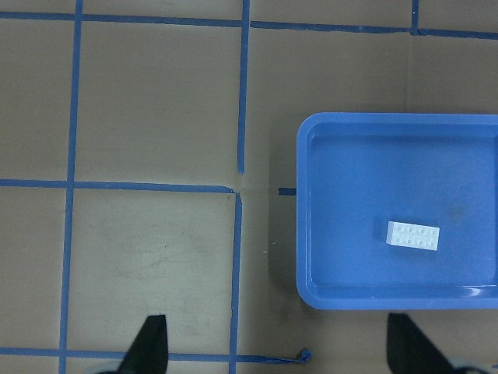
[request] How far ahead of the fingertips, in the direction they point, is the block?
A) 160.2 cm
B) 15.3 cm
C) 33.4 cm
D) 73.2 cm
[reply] C) 33.4 cm
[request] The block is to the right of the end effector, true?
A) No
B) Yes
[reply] B) Yes
